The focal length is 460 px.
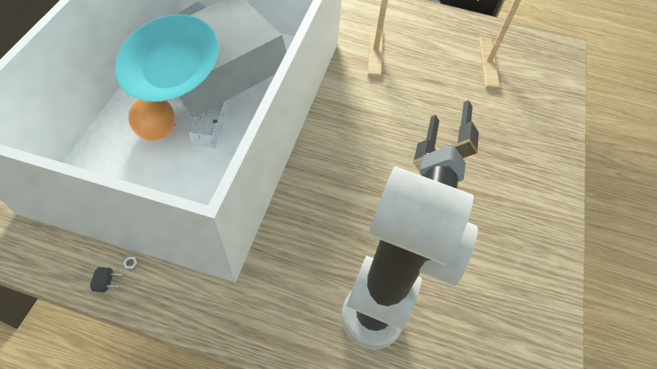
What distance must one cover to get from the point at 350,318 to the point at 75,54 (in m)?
0.644

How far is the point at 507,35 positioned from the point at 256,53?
2.141 ft

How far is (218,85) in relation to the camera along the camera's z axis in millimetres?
778

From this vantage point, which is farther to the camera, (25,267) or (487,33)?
(487,33)

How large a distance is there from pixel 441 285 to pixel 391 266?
0.297 meters

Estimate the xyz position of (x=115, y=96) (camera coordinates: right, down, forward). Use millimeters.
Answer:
(-431, -179, 924)

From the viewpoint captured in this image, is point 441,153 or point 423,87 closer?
point 441,153

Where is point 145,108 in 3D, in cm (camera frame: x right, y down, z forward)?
(-32.3, -13.4, 80.6)

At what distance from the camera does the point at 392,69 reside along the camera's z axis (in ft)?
3.326

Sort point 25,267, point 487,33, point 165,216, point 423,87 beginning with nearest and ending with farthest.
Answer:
point 165,216, point 25,267, point 423,87, point 487,33

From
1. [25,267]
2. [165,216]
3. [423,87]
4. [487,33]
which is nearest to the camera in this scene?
[165,216]

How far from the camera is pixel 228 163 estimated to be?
85.2 centimetres

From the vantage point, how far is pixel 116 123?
888 millimetres

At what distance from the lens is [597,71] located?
2076 mm

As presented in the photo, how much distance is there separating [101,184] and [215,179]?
27.8cm

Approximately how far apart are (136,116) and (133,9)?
259mm

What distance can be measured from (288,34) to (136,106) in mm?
403

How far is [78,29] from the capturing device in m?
0.783

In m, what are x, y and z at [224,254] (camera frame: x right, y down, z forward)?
(-0.147, 0.098, 0.642)

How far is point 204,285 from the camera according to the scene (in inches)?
28.70

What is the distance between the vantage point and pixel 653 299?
1.503m

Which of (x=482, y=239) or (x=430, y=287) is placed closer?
(x=430, y=287)

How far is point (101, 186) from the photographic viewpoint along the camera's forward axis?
0.568 meters
